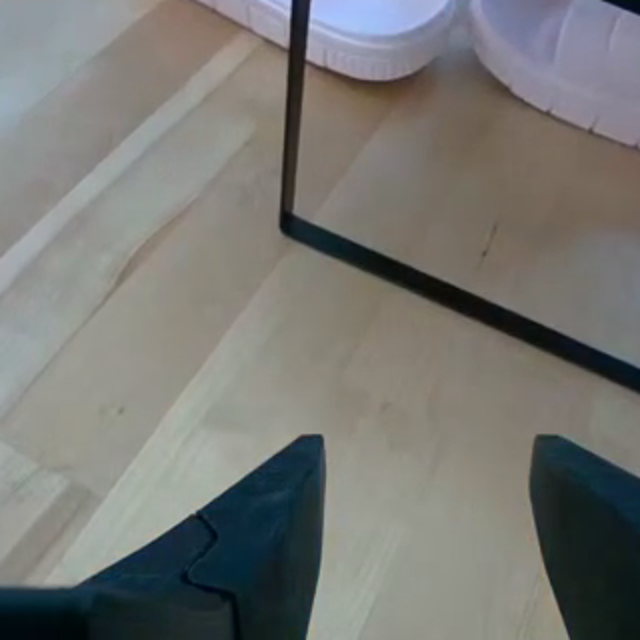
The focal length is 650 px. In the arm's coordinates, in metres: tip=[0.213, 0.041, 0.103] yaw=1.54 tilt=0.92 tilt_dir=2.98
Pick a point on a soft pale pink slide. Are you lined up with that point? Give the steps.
Soft pale pink slide: pixel (631, 79)
Going straight down, the gripper lands at: (323, 604)
Error right in the image: about 0.139 m
Error up in the image: about 0.239 m
Image right, in the arm's axes = (cos(yaw), sin(yaw)) = (cos(1.54), sin(1.54)) = (0.031, 1.000)
Image up, in the arm's axes = (-sin(yaw), cos(yaw)) = (-1.000, 0.031)
Move = error right * image right + error up * image up = 0.139 * (0.031, 1.000) + 0.239 * (-1.000, 0.031) = (-0.235, 0.146) m
Target = tip + move = (0.213, 0.041) + (-0.235, 0.146) = (-0.022, 0.187) m
Length of the move = sqrt((-0.235)^2 + 0.146^2) = 0.277 m
Lined up (within 0.02 m)? 0.277 >= 0.02, so no
